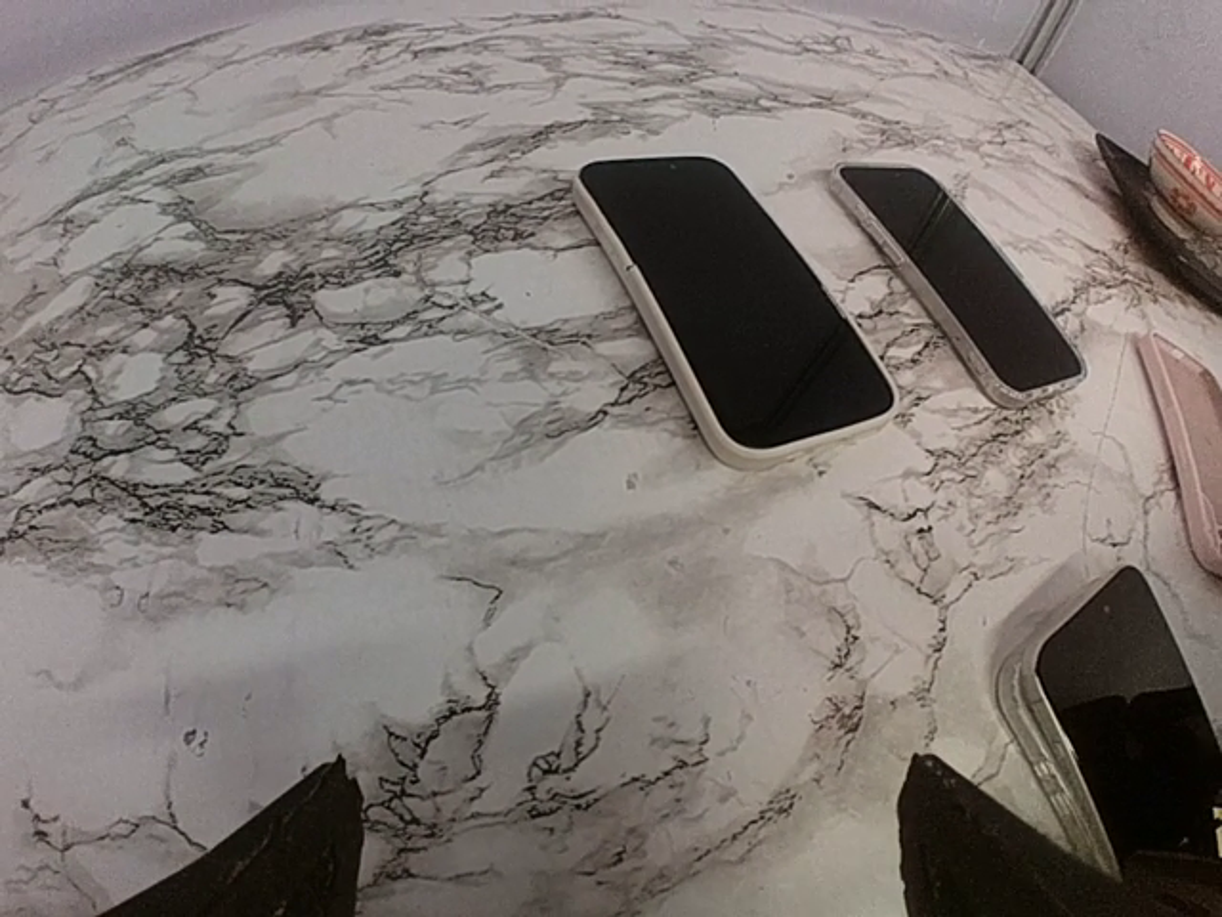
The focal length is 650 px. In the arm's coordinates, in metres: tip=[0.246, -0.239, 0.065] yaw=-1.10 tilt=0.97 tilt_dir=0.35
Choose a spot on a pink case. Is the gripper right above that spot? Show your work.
Pink case: at (1180, 400)
Spot straight below the gripper: (588, 810)
Offset right in the image ≈ 0.329 m
Offset up in the image ≈ 0.169 m
Image right, in the arm's axes = (cos(yaw), sin(yaw)) = (cos(-1.10), sin(-1.10)) = (0.454, -0.891)
Image up, in the arm's axes = (-sin(yaw), cos(yaw)) = (0.891, 0.454)
Move = offset right × image right + offset up × image up = 0.329 × (0.454, -0.891) + 0.169 × (0.891, 0.454) = (0.300, -0.216) m
Target = tip + move = (0.246, -0.239) + (0.300, -0.216) = (0.546, -0.455) m
Distance to move = √(0.300² + (-0.216)²) = 0.370 m
Lined up (within 0.02 m)? 0.370 ≥ 0.02, so no
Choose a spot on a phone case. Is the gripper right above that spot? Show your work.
Phone case: at (1007, 396)
Spot straight below the gripper: (588, 810)
Offset right in the image ≈ 0.166 m
Offset up in the image ≈ 0.141 m
Image right, in the arm's axes = (cos(yaw), sin(yaw)) = (cos(-1.10), sin(-1.10)) = (0.454, -0.891)
Image up, in the arm's axes = (-sin(yaw), cos(yaw)) = (0.891, 0.454)
Move = offset right × image right + offset up × image up = 0.166 × (0.454, -0.891) + 0.141 × (0.891, 0.454) = (0.201, -0.084) m
Target = tip + move = (0.246, -0.239) + (0.201, -0.084) = (0.447, -0.323) m
Distance to move = √(0.201² + (-0.084)²) = 0.218 m
Lined up (within 0.02 m)? 0.218 ≥ 0.02, so no
